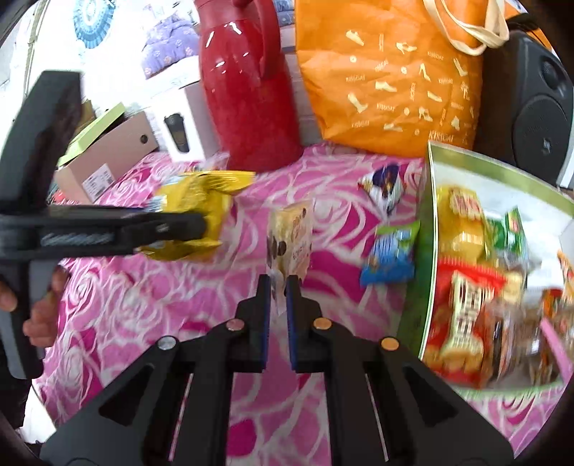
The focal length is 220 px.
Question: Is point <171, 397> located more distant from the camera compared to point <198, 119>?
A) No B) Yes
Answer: A

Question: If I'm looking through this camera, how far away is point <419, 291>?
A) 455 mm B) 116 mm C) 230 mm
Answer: B

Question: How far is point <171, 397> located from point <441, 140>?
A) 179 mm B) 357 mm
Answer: B

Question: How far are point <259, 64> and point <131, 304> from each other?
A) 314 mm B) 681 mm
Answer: A

